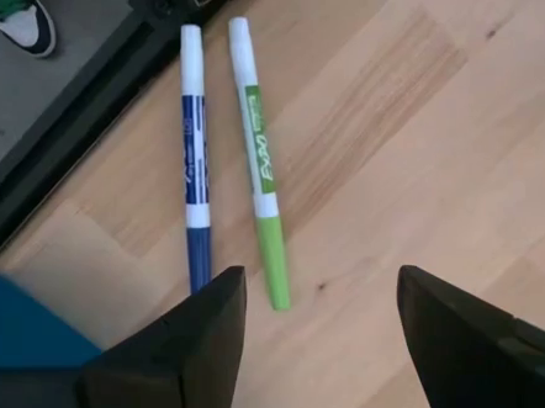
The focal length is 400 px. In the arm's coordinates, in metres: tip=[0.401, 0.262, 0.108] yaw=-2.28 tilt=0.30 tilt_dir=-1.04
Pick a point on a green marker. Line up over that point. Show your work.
Green marker: pixel (266, 204)
Going straight down, the gripper lands at: (284, 248)
Gap right in the image ≈ -0.008 m
Gap up in the image ≈ 0.022 m
Image right, in the arm's axes = (cos(yaw), sin(yaw)) = (cos(-2.28), sin(-2.28)) = (-0.651, -0.759)
Image up, in the arm's axes = (-sin(yaw), cos(yaw)) = (0.759, -0.651)
Move = gap right × image right + gap up × image up = -0.008 × (-0.651, -0.759) + 0.022 × (0.759, -0.651) = (0.022, -0.008) m
Target = tip + move = (0.401, 0.262) + (0.022, -0.008) = (0.423, 0.254) m
Distance to move = √(0.022² + (-0.008)²) = 0.023 m
Lined up before moving (within 0.02 m)? 0.023 ≥ 0.02, so no
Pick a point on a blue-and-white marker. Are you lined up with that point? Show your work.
Blue-and-white marker: pixel (192, 62)
Going straight down, the gripper lands at: (284, 248)
Gap right in the image ≈ -0.042 m
Gap up in the image ≈ 0.085 m
Image right, in the arm's axes = (cos(yaw), sin(yaw)) = (cos(-2.28), sin(-2.28)) = (-0.651, -0.759)
Image up, in the arm's axes = (-sin(yaw), cos(yaw)) = (0.759, -0.651)
Move = gap right × image right + gap up × image up = -0.042 × (-0.651, -0.759) + 0.085 × (0.759, -0.651) = (0.092, -0.023) m
Target = tip + move = (0.401, 0.262) + (0.092, -0.023) = (0.493, 0.239) m
Distance to move = √(0.092² + (-0.023)²) = 0.095 m
Lined up (within 0.02 m)? 0.095 ≥ 0.02, so no
